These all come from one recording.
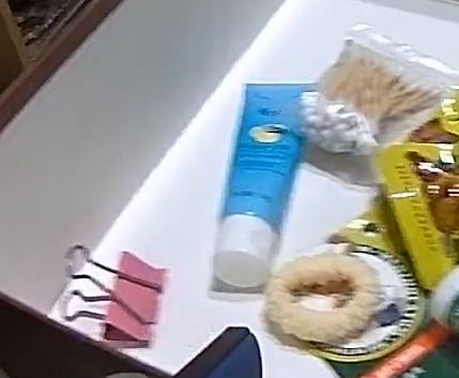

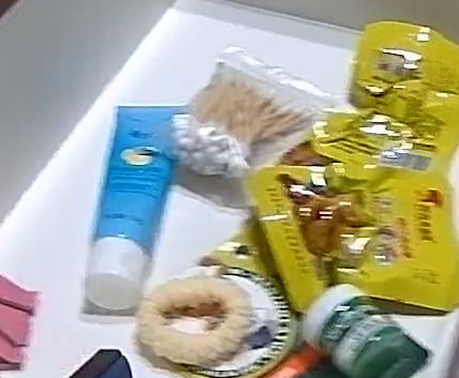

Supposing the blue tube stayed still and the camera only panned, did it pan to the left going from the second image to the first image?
Yes

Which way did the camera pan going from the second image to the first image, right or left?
Left

